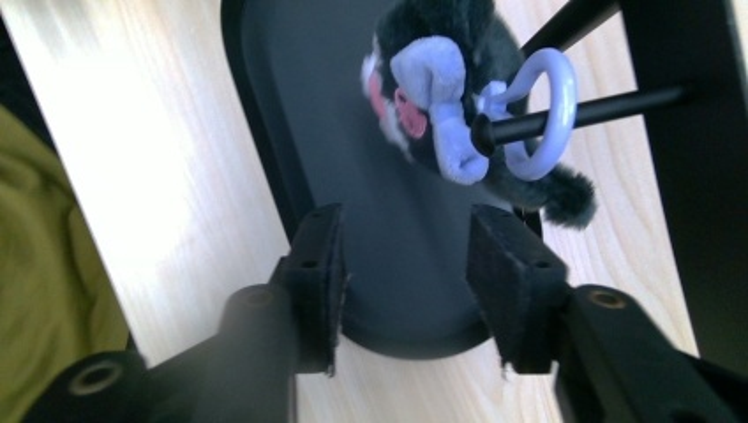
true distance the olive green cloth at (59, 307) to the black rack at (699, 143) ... 0.419 m
